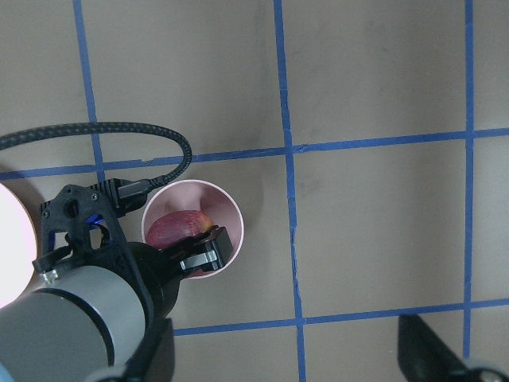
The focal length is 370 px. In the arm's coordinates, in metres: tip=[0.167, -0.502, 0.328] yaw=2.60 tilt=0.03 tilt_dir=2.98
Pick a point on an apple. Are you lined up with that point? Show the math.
Apple: at (176, 226)
Going straight down, the gripper lands at: (260, 213)
Offset right in the image ≈ -0.096 m
Offset up in the image ≈ 0.000 m
Image right, in the arm's axes = (cos(yaw), sin(yaw)) = (cos(2.60), sin(2.60)) = (-0.857, 0.516)
Image up, in the arm's axes = (-sin(yaw), cos(yaw)) = (-0.516, -0.857)
Move = offset right · image right + offset up · image up = -0.096 · (-0.857, 0.516) + 0.000 · (-0.516, -0.857) = (0.082, -0.050) m
Goal = tip + move = (0.167, -0.502) + (0.082, -0.050) = (0.249, -0.552) m
Length of the move = √(0.082² + (-0.050)²) = 0.096 m
Lined up (within 0.02 m)? 0.096 ≥ 0.02, so no
